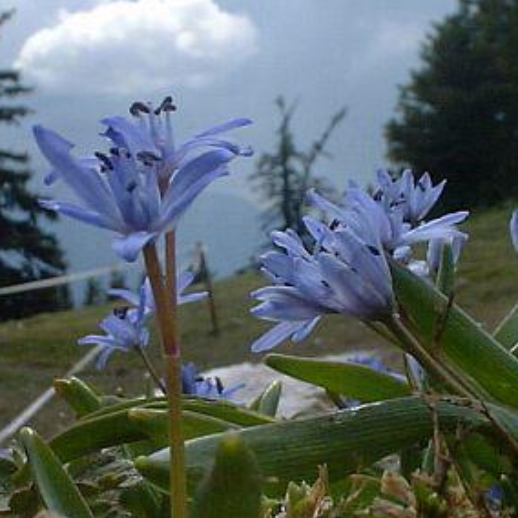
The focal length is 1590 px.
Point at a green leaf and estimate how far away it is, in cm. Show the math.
Location: (334, 438)
Opposite edges: (141, 471), (517, 420)
Span in the image = sqrt((517 - 141)**2 + (471 - 420)**2) = 379 px
Real span ~ 7.1 cm
Distance = focal length * real span / span in the image = 1590 * 7.1 / 379 = 29.8 cm
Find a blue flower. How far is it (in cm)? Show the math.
Location: (134, 183)
Opposite edges: (46, 183), (227, 172)
Span in the image = sqrt((227 - 46)**2 + (183 - 172)**2) = 181 px
Real span ~ 3.1 cm
Distance = focal length * real span / span in the image = 1590 * 3.1 / 181 = 27.2 cm
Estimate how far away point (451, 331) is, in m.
0.307
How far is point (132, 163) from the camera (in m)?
0.277
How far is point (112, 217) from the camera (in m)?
0.270
